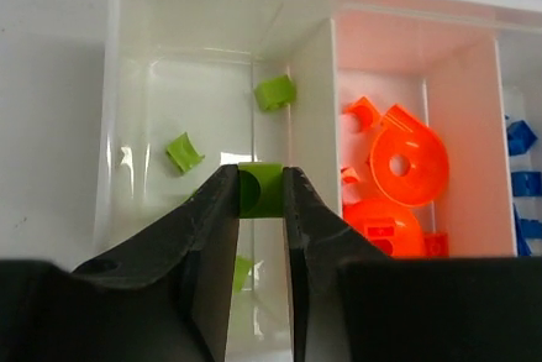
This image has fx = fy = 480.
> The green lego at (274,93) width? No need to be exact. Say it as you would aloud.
Two centimetres
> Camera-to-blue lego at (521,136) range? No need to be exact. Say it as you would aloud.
Thirty centimetres
